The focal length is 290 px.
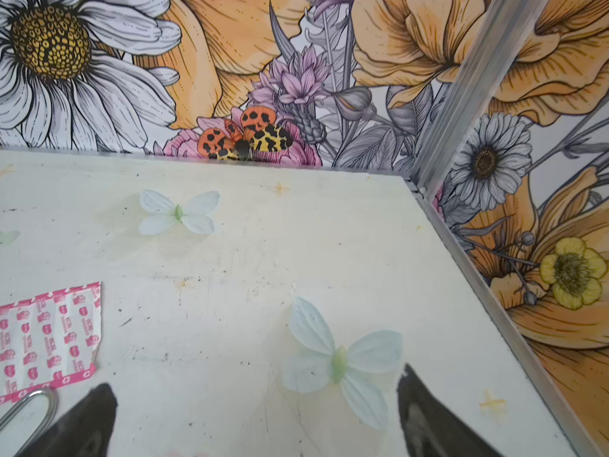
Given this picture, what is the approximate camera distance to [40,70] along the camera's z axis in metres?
0.337

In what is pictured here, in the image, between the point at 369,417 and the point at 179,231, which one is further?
the point at 179,231

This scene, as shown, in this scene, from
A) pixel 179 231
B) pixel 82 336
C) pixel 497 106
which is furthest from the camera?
pixel 497 106

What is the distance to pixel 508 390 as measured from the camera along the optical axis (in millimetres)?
268

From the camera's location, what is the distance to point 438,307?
1.033 feet

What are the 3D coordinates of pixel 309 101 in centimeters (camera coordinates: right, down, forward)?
(0.3, -17.4, 43.1)

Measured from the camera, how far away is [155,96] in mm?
387

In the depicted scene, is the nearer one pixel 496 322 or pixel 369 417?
pixel 369 417

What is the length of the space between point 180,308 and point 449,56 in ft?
1.489

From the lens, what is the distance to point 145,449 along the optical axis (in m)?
0.174

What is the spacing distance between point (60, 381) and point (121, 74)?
36.1 cm

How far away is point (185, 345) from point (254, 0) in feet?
1.211

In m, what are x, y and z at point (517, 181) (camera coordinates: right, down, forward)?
(0.249, -0.053, 0.391)

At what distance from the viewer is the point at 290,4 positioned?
0.352m

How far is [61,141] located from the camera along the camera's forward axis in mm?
397

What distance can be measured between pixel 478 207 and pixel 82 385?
1.627ft

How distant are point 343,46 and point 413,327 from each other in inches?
13.12

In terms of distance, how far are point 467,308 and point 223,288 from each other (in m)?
0.249

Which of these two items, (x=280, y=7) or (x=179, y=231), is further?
(x=280, y=7)

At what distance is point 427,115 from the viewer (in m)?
0.477

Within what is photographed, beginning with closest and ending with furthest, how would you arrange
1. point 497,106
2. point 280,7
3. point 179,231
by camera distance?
1. point 179,231
2. point 280,7
3. point 497,106

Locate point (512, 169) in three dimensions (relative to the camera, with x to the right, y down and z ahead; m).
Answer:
(0.248, -0.067, 0.398)

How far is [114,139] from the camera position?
0.412 metres
